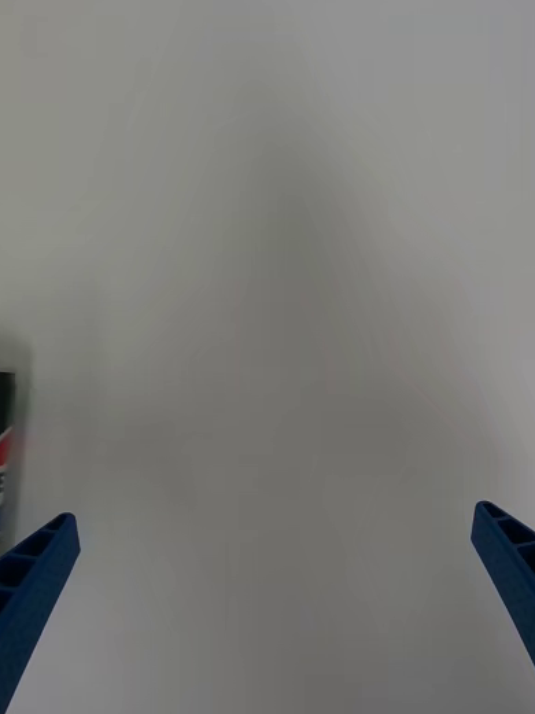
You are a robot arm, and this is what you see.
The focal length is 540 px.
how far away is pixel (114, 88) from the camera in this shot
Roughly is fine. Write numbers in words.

ten inches

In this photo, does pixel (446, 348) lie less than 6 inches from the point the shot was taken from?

no

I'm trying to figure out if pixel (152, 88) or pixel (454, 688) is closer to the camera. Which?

pixel (454, 688)

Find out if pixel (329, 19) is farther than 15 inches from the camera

no

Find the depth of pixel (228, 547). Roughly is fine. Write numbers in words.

nine inches

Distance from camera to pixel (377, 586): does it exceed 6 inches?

yes

